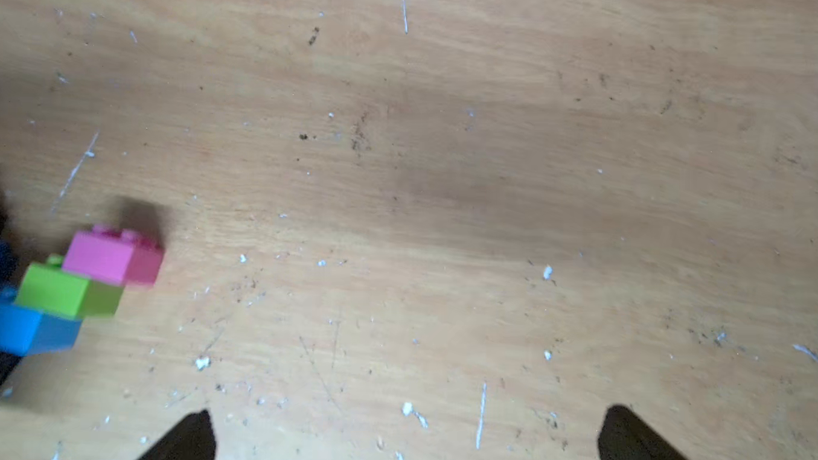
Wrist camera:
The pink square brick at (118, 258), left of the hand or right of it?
The pink square brick at (118, 258) lies to the gripper's left.
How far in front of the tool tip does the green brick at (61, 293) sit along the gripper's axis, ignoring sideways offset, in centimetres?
The forward offset of the green brick at (61, 293) from the gripper's fingertips along the gripper's pointing direction is 9.0 cm.
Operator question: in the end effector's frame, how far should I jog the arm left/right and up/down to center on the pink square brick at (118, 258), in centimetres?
To line the gripper up with the pink square brick at (118, 258) in its own frame, it should move 13.9 cm left and 2.6 cm down.
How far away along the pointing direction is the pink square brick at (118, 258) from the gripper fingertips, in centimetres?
In the pointing direction, the distance still to close between the jaws and the pink square brick at (118, 258) is 10.5 cm.
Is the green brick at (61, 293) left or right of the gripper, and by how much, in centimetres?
To line the gripper up with the green brick at (61, 293), it needs to move 16.0 cm left.
